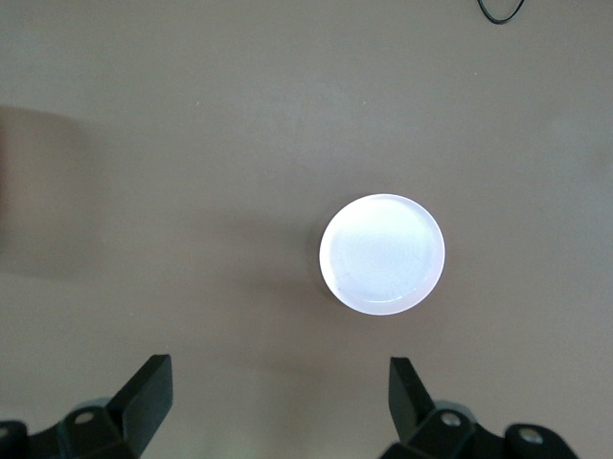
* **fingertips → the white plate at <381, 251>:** 418 millimetres
